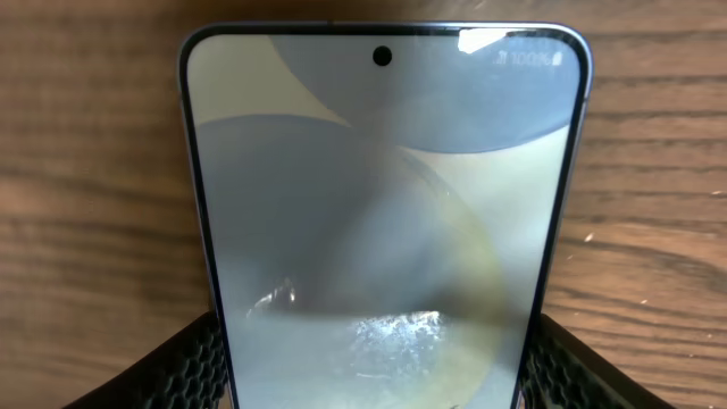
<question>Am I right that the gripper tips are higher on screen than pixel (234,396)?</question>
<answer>Yep.</answer>
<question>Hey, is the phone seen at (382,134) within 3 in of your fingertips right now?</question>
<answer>Yep.</answer>
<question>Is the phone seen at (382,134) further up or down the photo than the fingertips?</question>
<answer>Up.</answer>
